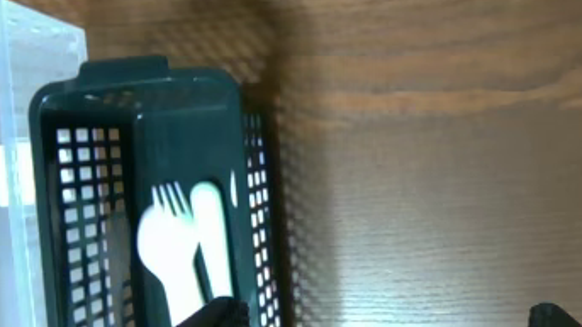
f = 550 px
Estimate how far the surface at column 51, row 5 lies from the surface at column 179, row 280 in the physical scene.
22.7cm

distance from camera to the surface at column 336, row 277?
38.8cm

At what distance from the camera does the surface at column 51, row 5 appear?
44.2cm

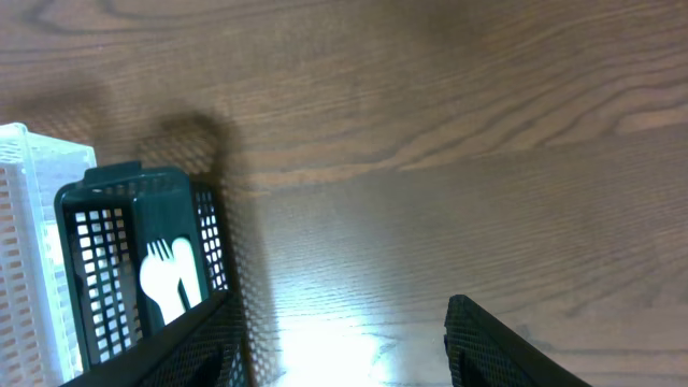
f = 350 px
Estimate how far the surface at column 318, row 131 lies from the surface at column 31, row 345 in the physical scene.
39.9cm

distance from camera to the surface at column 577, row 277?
35.6cm

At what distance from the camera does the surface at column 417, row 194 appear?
36.9cm

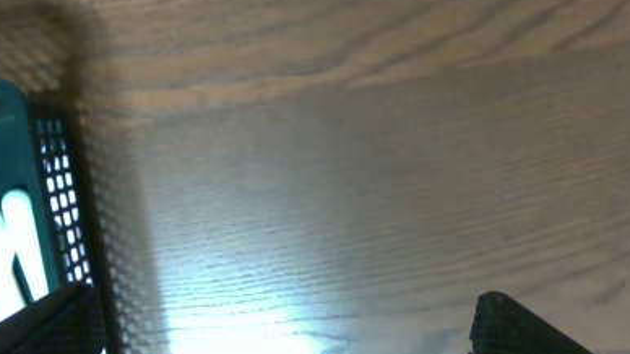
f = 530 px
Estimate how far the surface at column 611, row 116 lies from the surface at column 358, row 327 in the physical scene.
22.9cm

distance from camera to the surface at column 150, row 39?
36.2cm

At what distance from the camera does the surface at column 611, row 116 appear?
37.0cm

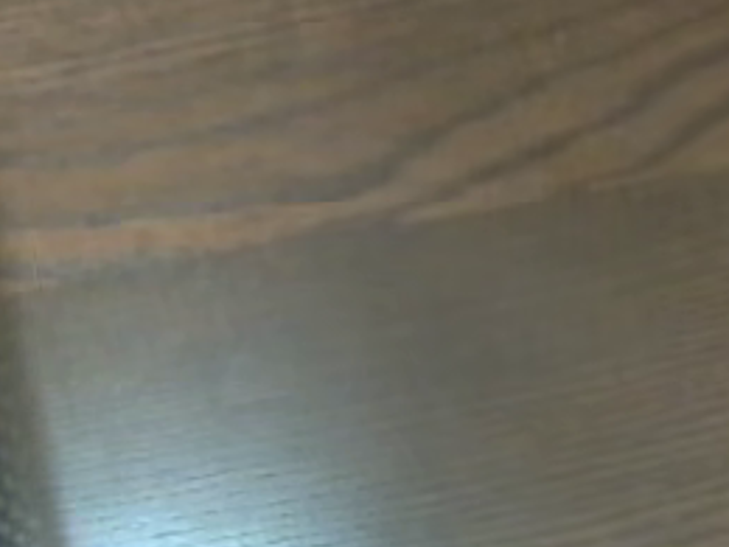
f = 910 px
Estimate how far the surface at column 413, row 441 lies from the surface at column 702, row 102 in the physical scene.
17.5cm

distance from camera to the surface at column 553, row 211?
37.1cm

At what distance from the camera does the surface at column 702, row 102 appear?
37.3cm

